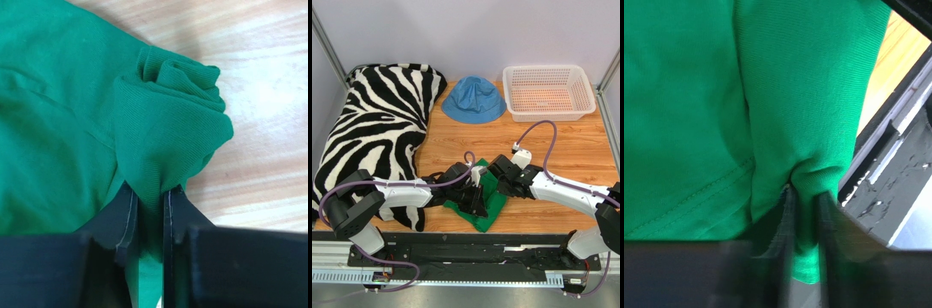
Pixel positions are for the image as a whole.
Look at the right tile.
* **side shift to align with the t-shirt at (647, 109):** Left: 6 cm.
